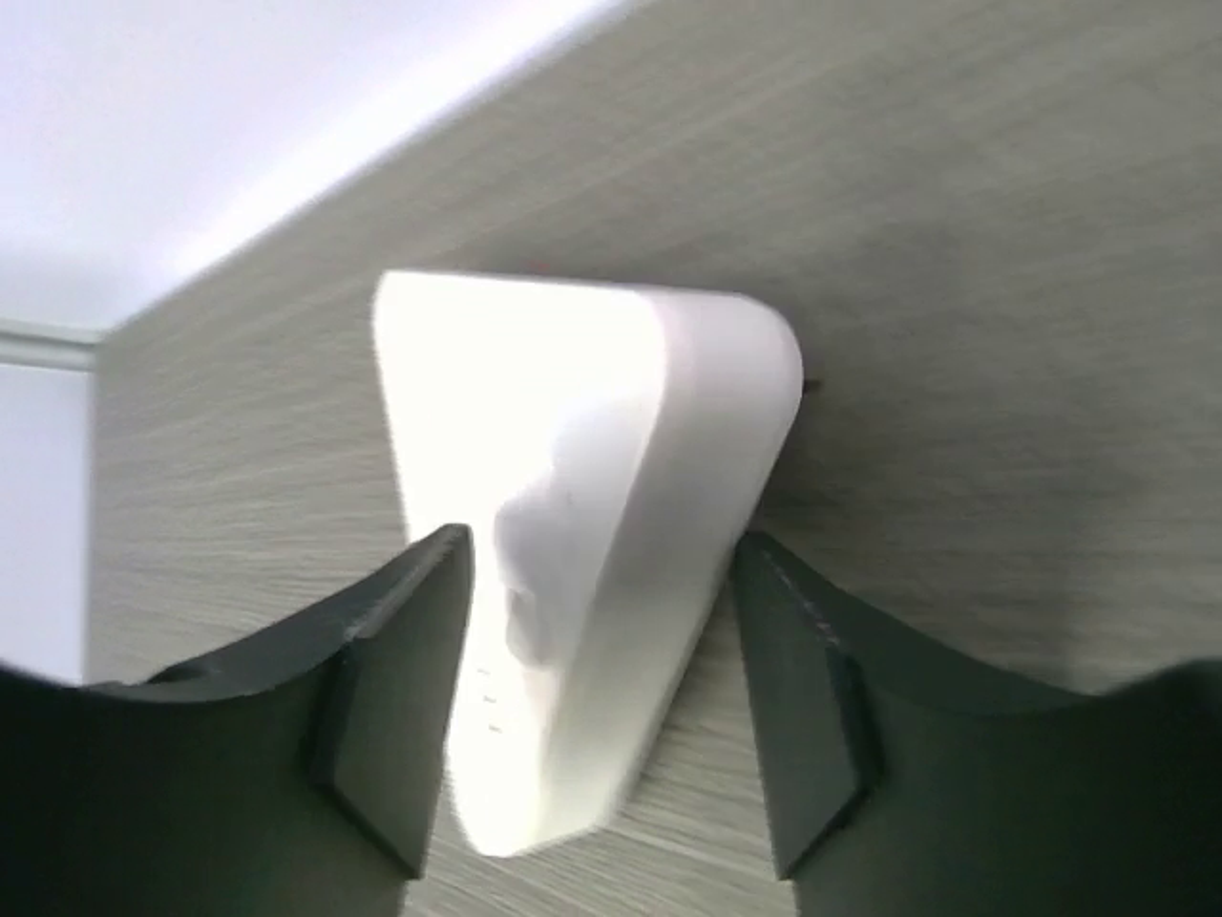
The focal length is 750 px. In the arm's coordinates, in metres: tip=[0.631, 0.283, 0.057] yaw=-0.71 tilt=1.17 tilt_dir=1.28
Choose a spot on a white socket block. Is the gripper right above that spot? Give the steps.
White socket block: at (600, 428)
Where the gripper would land: (599, 547)
Gap right in the image: about 0.023 m
Gap up in the image: about 0.018 m
Image right, in the arm's axes = (cos(yaw), sin(yaw)) = (cos(-0.71), sin(-0.71)) = (0.758, -0.652)
Image up, in the arm's axes = (-sin(yaw), cos(yaw)) = (0.652, 0.758)
Move = gap right * image right + gap up * image up = 0.023 * (0.758, -0.652) + 0.018 * (0.652, 0.758) = (0.029, -0.001) m
Goal = tip + move = (0.631, 0.283) + (0.029, -0.001) = (0.660, 0.282) m
Length of the move = sqrt(0.029^2 + (-0.001)^2) = 0.029 m
Lined up (within 0.02 m)? 0.029 >= 0.02, so no
